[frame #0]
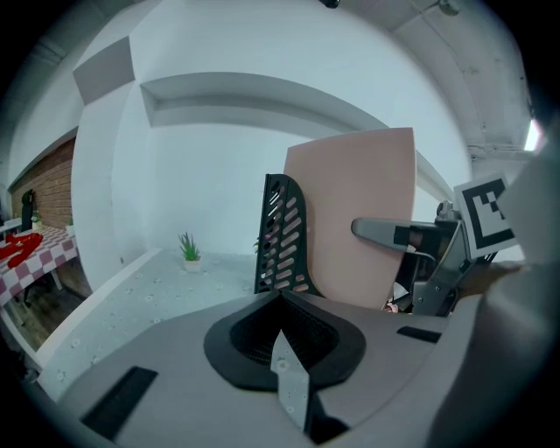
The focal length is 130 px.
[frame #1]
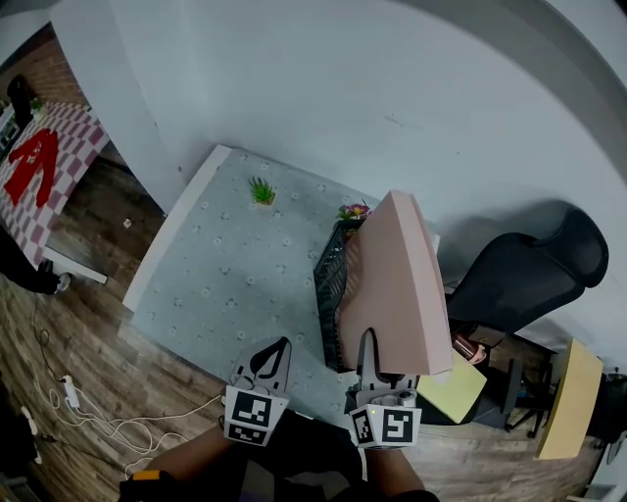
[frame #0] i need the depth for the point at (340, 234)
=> The camera is 18cm from the point at (340, 234).
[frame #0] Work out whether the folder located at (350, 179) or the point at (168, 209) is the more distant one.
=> The point at (168, 209) is more distant.
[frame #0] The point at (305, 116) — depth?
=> 53cm from the camera.
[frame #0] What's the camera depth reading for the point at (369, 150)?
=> Roughly 15cm.
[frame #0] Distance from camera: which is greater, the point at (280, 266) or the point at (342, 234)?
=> The point at (280, 266) is the farther one.
